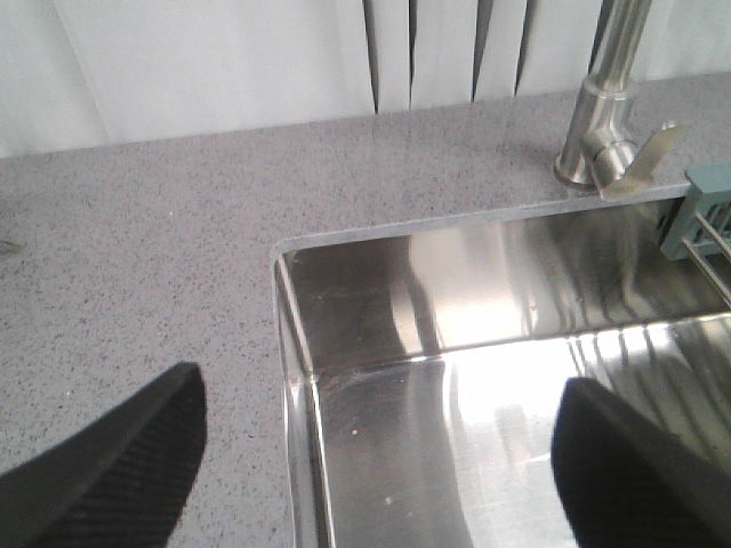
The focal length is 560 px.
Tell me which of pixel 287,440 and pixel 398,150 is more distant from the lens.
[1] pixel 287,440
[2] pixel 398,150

[2]

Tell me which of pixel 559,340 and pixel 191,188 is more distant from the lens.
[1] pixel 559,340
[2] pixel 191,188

[1]

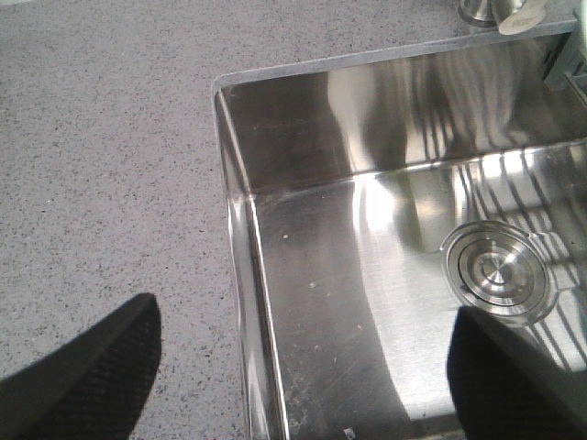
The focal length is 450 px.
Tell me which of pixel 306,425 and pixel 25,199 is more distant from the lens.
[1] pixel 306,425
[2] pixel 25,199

[1]

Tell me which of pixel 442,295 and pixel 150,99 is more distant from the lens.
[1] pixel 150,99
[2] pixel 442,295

[2]

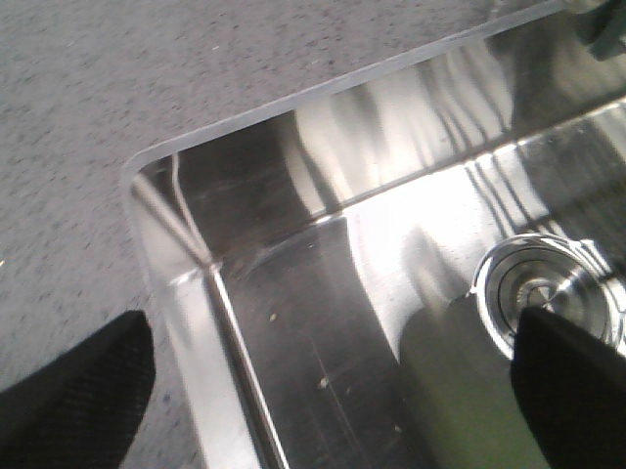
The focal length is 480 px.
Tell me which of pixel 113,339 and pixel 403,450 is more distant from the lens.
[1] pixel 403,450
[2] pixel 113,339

[1]

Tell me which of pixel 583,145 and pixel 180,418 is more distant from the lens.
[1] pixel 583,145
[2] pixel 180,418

[1]

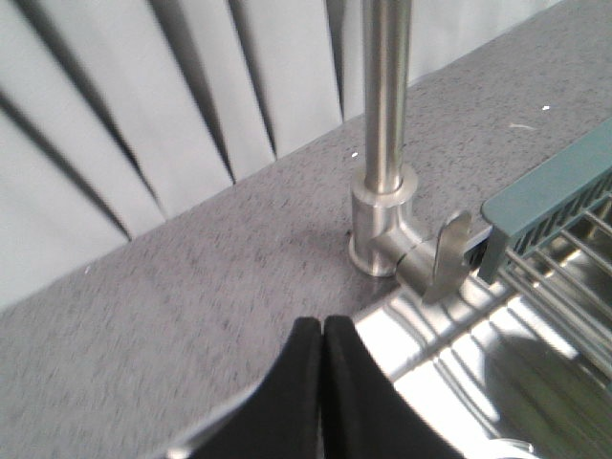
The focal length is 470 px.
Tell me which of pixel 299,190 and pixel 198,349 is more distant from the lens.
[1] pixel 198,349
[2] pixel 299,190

[2]

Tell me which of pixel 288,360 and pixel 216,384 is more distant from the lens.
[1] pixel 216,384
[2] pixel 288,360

[1]

